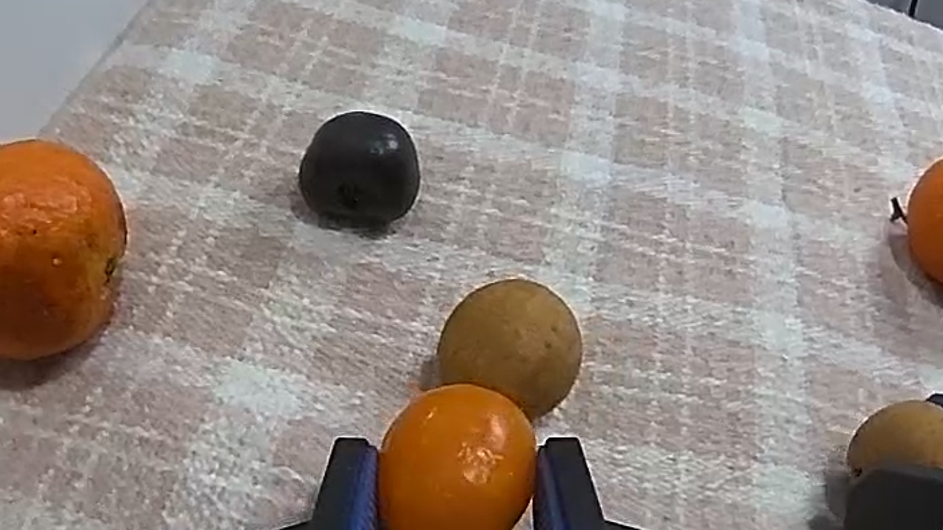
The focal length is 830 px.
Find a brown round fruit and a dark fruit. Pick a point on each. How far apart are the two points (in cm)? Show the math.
Brown round fruit: at (510, 348), depth ≈ 13.8 cm
Dark fruit: at (358, 169), depth ≈ 16.3 cm
Offset in the image plane ≈ 4.3 cm
Depth offset = 16.3 - 13.8 = 2.5 cm
Straight-line distance = √(offset in the image plane² + depth offset²) = √(4.3² + 2.5²) = 5.0 cm
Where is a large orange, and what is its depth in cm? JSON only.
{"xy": [28, 250], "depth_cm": 11.9}
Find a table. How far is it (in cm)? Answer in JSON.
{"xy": [742, 58], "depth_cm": 24.3}
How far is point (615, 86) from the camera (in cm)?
22.0
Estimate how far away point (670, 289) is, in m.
0.18
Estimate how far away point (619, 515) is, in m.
0.14
